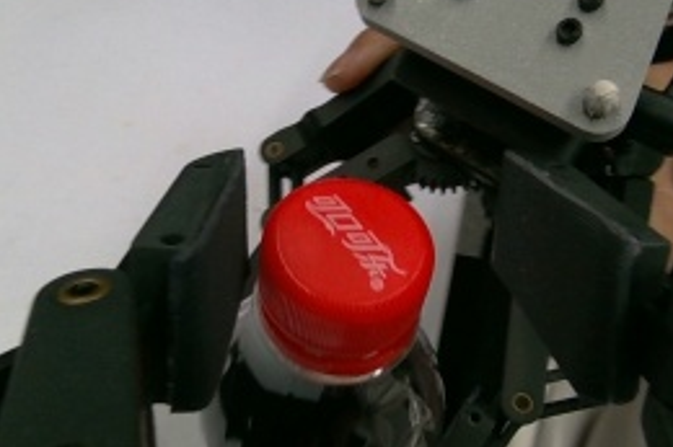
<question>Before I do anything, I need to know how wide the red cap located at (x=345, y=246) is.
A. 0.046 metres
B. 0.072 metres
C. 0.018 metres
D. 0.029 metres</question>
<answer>D</answer>
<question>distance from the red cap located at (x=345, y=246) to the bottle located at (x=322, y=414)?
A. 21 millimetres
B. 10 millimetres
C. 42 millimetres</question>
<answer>C</answer>
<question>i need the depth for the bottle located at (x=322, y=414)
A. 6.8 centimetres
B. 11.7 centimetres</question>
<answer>B</answer>
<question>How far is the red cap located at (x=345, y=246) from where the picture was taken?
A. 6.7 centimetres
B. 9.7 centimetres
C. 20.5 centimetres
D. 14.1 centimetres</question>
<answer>B</answer>
